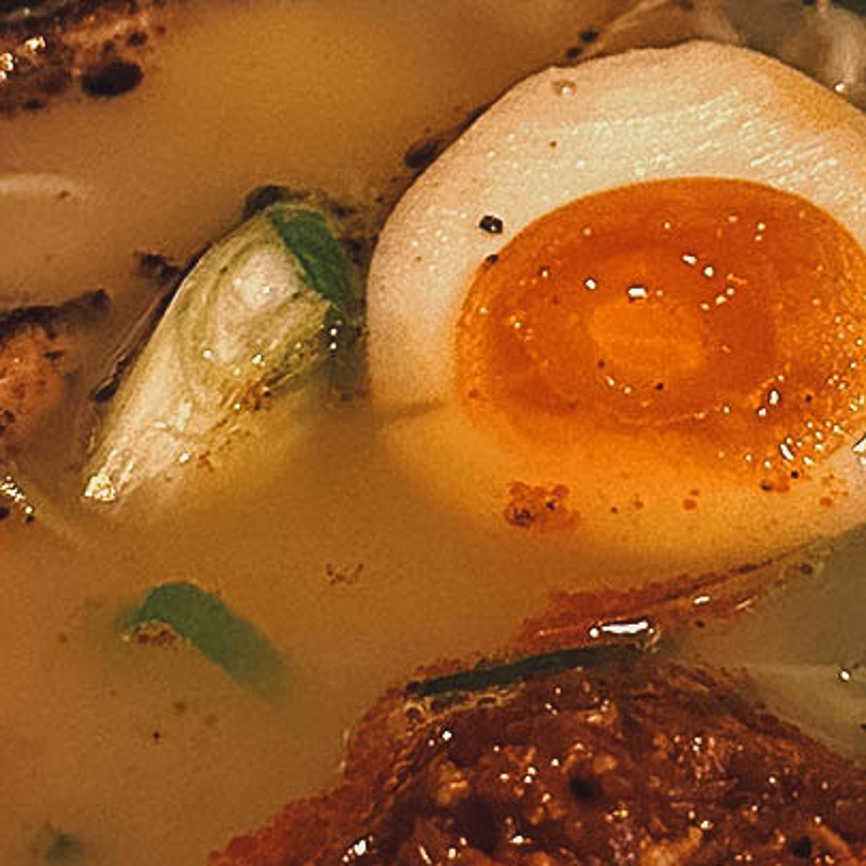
How far away does the soft-boiled egg half at pixel (663,308) sit from the point where this was shot?
Options: 12.0 centimetres | 39.2 centimetres | 71.0 centimetres | 21.7 centimetres
39.2 centimetres
Depth to the spot at (830,362), please.
Options: 20.6 centimetres | 38.4 centimetres | 71.8 centimetres
38.4 centimetres
Quick one: depth of the chopped green onion at pixel (229,347)?
Options: 7.3 centimetres | 22.0 centimetres | 12.7 centimetres | 38.1 centimetres
38.1 centimetres
Need depth of the spot at (396,343) from the camera.
Options: 38.5 centimetres | 19.0 centimetres
38.5 centimetres
Check: the spot at (54,593) nearer than 30 centimetres to camera?
Options: No | Yes
No
